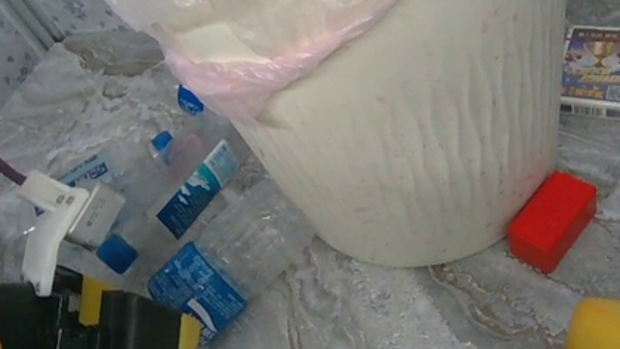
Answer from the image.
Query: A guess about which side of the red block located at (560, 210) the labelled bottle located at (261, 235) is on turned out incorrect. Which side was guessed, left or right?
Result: Right
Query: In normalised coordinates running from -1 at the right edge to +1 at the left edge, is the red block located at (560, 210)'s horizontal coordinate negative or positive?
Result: Negative
